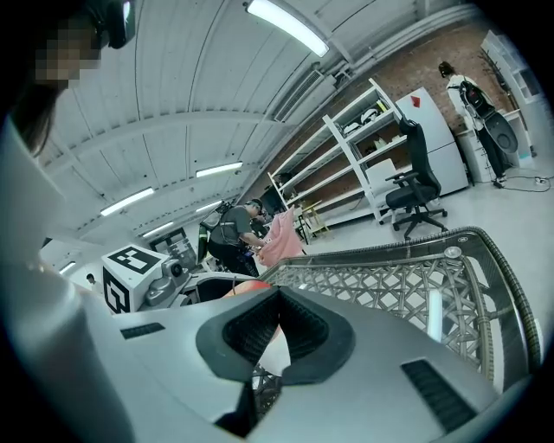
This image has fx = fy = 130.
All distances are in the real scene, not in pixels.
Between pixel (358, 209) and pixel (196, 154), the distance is 3.66 m.
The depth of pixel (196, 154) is 2.40 m.
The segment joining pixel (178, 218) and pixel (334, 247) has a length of 5.09 m.
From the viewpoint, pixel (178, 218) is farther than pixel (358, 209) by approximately 1.66 m.
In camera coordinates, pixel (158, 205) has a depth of 3.11 m.
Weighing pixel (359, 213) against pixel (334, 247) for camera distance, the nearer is pixel (334, 247).
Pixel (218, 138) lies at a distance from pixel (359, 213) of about 3.23 m.
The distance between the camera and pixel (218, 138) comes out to 2.32 m.
